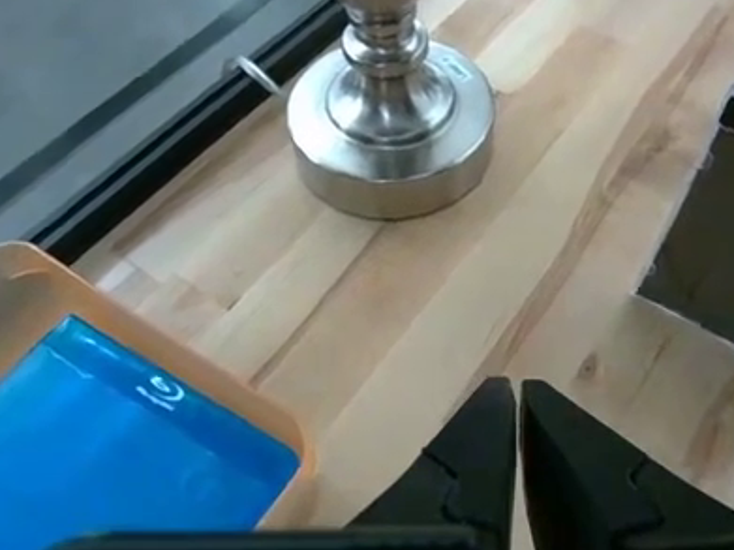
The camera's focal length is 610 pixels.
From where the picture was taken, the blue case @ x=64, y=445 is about 271mm away.
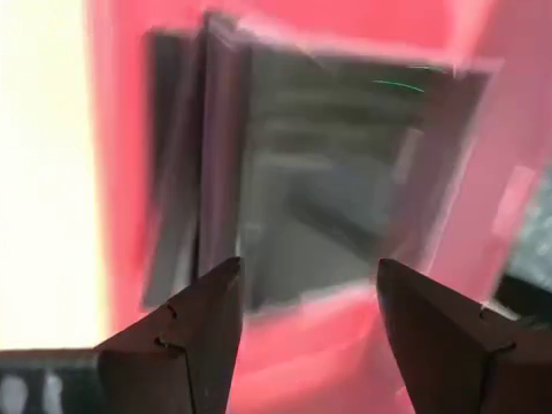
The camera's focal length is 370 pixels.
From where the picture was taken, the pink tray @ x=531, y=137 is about 166mm away.
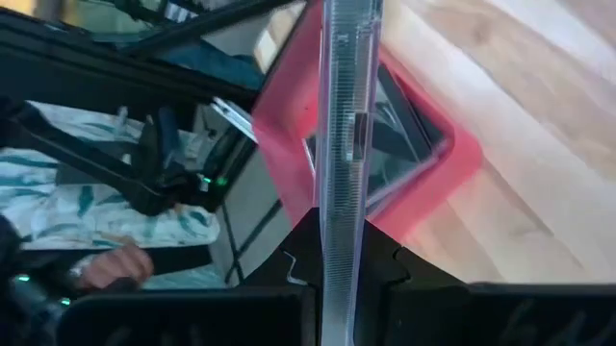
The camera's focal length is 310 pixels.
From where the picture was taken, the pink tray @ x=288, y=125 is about 462mm away.
